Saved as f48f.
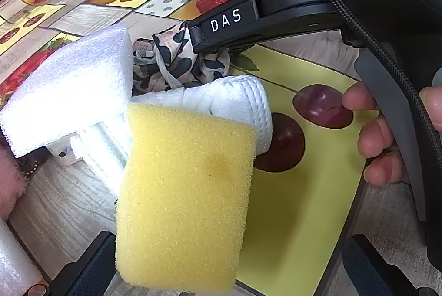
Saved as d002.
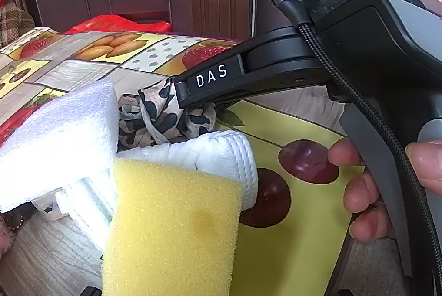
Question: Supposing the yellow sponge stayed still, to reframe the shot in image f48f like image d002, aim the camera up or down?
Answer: up

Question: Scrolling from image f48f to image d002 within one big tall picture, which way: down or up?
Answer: up

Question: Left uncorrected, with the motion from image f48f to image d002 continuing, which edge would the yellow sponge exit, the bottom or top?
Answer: bottom

